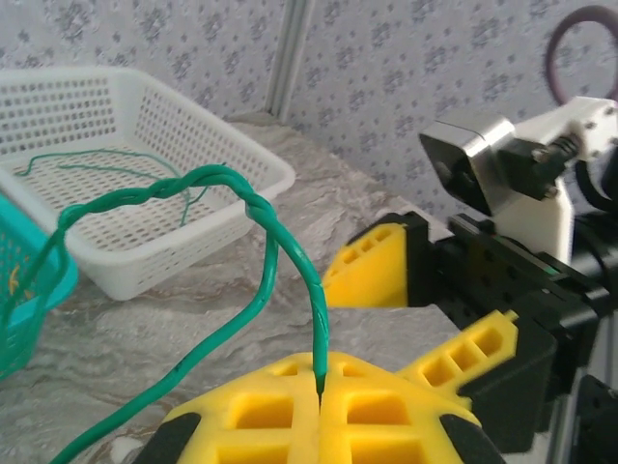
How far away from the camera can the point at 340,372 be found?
80mm

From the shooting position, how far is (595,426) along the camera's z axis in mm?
397

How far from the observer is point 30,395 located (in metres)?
0.296

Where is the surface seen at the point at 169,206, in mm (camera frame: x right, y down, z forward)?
(-191, -35, 501)

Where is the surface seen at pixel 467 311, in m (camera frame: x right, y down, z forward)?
(0.088, 0.045, 0.216)

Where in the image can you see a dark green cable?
(256, 206)

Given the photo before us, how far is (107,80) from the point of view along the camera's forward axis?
54.4 cm

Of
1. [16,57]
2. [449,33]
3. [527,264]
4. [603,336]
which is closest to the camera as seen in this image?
[527,264]

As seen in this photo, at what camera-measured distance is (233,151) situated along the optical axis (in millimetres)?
502

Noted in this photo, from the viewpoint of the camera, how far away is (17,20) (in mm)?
442

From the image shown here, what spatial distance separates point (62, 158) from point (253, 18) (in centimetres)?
42.8

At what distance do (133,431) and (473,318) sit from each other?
10.67 inches

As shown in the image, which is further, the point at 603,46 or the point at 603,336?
the point at 603,336

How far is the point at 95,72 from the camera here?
0.526 metres

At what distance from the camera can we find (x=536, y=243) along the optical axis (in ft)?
0.592

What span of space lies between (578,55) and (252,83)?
0.584 meters

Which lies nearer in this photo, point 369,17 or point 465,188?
point 465,188

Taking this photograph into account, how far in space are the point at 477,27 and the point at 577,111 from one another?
0.563 metres
